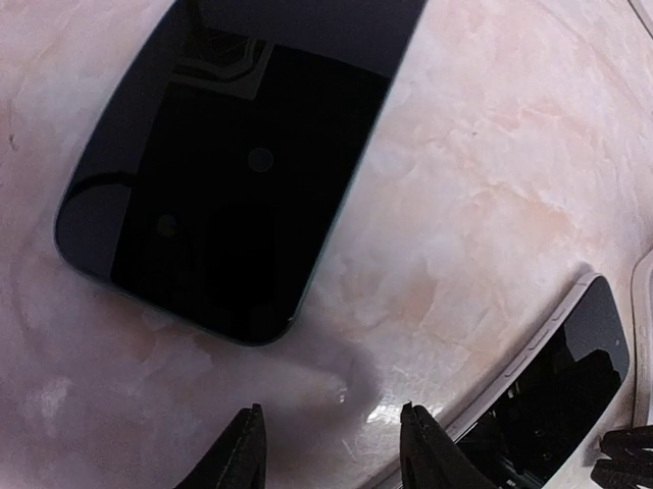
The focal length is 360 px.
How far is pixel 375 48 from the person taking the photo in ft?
0.331

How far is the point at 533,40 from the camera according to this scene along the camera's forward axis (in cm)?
13.0

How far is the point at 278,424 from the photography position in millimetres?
98

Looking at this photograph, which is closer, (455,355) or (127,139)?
(127,139)

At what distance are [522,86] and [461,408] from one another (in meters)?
0.131

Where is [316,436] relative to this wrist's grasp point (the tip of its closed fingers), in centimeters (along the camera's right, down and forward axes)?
(-0.5, 0.9, 0.7)

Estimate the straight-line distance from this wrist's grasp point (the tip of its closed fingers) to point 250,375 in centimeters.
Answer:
2.7

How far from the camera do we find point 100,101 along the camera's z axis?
85mm

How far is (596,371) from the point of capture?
0.126 metres

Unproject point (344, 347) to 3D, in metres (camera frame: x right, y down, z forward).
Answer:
(0.005, 0.030, 0.104)

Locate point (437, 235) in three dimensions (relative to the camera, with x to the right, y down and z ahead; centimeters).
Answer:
(3.5, -0.3, 11.3)

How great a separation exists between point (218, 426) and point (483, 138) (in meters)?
0.130

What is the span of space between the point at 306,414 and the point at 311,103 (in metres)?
0.091

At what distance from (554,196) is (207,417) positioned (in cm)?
15.2

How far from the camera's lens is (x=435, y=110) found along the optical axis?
0.372 feet

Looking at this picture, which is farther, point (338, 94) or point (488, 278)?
point (488, 278)

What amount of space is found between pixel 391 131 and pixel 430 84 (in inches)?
1.02

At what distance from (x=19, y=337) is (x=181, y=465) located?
0.206 feet

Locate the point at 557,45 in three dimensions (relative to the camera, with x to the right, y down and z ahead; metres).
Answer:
(0.115, -0.100, 0.136)

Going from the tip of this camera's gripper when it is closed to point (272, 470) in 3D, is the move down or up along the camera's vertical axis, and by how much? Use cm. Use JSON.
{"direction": "down", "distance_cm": 2.0}

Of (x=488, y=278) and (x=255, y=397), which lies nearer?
(x=255, y=397)

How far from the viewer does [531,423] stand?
0.117 metres

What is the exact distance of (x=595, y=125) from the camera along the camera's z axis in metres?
0.141

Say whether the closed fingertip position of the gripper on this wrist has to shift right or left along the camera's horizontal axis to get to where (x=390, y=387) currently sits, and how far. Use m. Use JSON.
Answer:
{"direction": "right", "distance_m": 0.019}

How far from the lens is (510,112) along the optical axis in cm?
12.3
